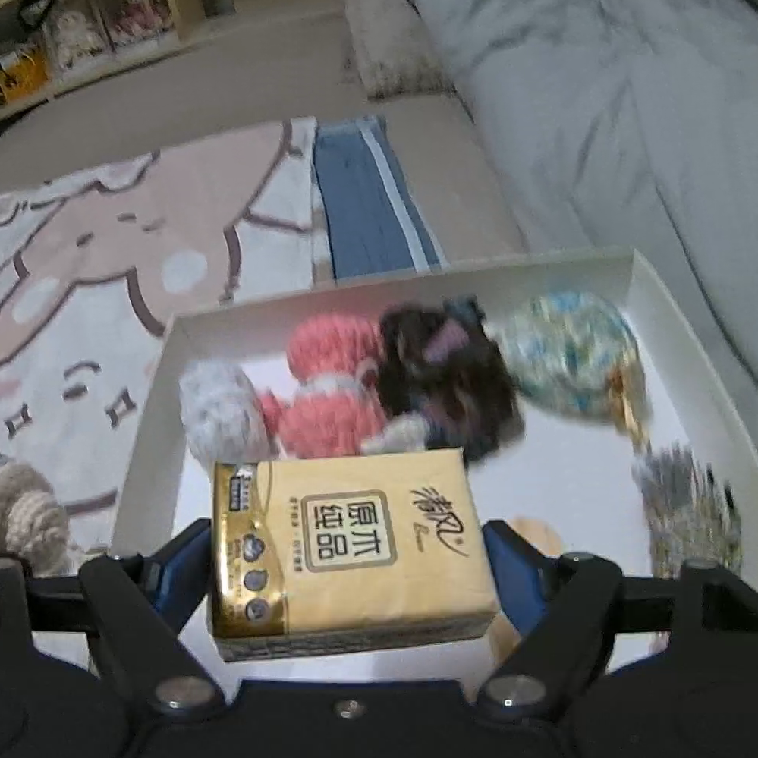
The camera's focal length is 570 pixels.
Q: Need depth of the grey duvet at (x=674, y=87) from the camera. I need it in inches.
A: Estimated at 13.2 in.
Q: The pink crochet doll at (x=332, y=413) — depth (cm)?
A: Looks like 28.3 cm.
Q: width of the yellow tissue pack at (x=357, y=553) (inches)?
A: It measures about 2.4 in.
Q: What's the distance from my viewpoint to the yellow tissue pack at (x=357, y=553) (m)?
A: 0.121 m.
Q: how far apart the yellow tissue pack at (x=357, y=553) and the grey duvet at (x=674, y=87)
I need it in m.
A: My estimate is 0.419 m.
